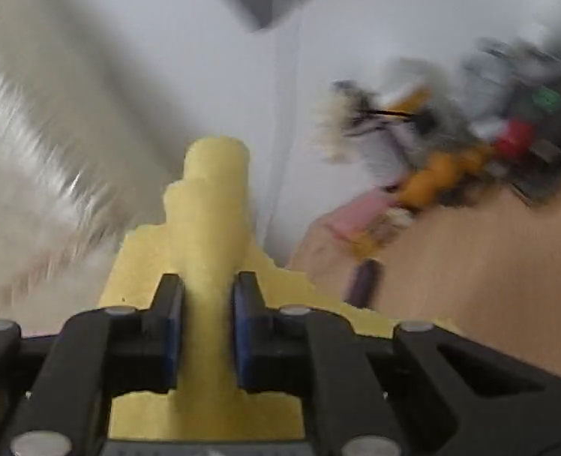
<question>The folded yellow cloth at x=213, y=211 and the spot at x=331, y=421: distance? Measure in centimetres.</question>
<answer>around 8.6cm</answer>
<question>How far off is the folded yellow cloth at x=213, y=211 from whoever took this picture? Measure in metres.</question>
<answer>around 0.143m</answer>
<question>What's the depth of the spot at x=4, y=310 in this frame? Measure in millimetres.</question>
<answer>around 673mm</answer>
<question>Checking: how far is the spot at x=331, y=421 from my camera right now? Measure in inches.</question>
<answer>around 2.6in</answer>
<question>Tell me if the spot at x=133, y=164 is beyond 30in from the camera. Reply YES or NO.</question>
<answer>NO</answer>
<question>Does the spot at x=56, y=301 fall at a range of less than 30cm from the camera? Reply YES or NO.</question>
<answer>NO</answer>
